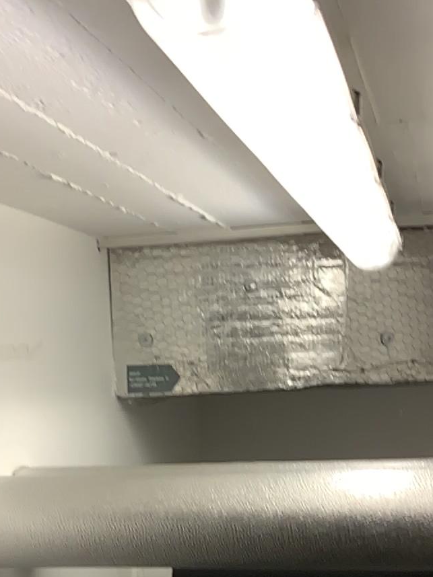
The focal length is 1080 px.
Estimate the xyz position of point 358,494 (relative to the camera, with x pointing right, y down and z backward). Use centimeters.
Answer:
(20, 28, -147)

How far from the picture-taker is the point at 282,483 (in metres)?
1.52

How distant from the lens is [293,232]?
219 centimetres

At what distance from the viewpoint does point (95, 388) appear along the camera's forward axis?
89.2 inches

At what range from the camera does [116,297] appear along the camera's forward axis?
2.39m

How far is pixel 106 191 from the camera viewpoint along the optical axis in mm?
1789

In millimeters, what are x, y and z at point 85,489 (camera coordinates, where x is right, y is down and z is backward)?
(-194, 298, -1576)

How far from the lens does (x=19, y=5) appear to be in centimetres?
88

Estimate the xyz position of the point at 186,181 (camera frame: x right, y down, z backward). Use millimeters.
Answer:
(-47, -169, -1732)

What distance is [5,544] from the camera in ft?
5.13

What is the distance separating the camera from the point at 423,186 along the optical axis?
191 cm

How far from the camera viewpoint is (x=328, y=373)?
232 centimetres
